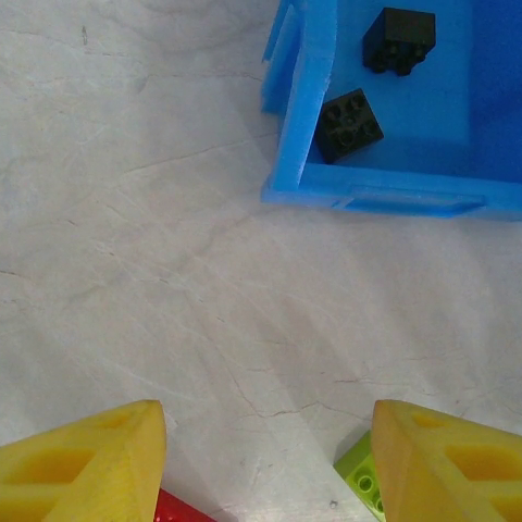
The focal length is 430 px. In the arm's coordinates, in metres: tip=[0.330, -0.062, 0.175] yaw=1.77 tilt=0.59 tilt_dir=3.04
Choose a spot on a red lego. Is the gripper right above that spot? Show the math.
Red lego: at (175, 506)
Spot straight below the gripper: (214, 353)
Error right in the image ≈ -0.021 m
Error up in the image ≈ -0.079 m
Image right, in the arm's axes = (cos(yaw), sin(yaw)) = (cos(1.77), sin(1.77)) = (-0.198, 0.980)
Image up, in the arm's axes = (-sin(yaw), cos(yaw)) = (-0.980, -0.198)
Move = error right * image right + error up * image up = -0.021 * (-0.198, 0.980) + (-0.079) * (-0.980, -0.198) = (0.082, -0.005) m
Goal = tip + move = (0.330, -0.062) + (0.082, -0.005) = (0.412, -0.067) m
Length of the move = sqrt(0.082^2 + (-0.005)^2) = 0.082 m
Lined up (within 0.02 m)? 0.082 >= 0.02, so no
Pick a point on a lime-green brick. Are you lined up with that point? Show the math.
Lime-green brick: at (353, 467)
Spot straight below the gripper: (214, 353)
Error right in the image ≈ 0.076 m
Error up in the image ≈ -0.063 m
Image right, in the arm's axes = (cos(yaw), sin(yaw)) = (cos(1.77), sin(1.77)) = (-0.198, 0.980)
Image up, in the arm's axes = (-sin(yaw), cos(yaw)) = (-0.980, -0.198)
Move = error right * image right + error up * image up = 0.076 * (-0.198, 0.980) + (-0.063) * (-0.980, -0.198) = (0.047, 0.087) m
Goal = tip + move = (0.330, -0.062) + (0.047, 0.087) = (0.377, 0.025) m
Length of the move = sqrt(0.047^2 + 0.087^2) = 0.099 m
Lined up (within 0.02 m)? 0.099 >= 0.02, so no
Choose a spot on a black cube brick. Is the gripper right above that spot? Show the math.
Black cube brick: at (399, 38)
Spot straight below the gripper: (214, 353)
Error right in the image ≈ 0.099 m
Error up in the image ≈ 0.176 m
Image right, in the arm's axes = (cos(yaw), sin(yaw)) = (cos(1.77), sin(1.77)) = (-0.198, 0.980)
Image up, in the arm's axes = (-sin(yaw), cos(yaw)) = (-0.980, -0.198)
Move = error right * image right + error up * image up = 0.099 * (-0.198, 0.980) + 0.176 * (-0.980, -0.198) = (-0.192, 0.062) m
Goal = tip + move = (0.330, -0.062) + (-0.192, 0.062) = (0.138, 0.000) m
Length of the move = sqrt((-0.192)^2 + 0.062^2) = 0.202 m
Lined up (within 0.02 m)? 0.202 >= 0.02, so no
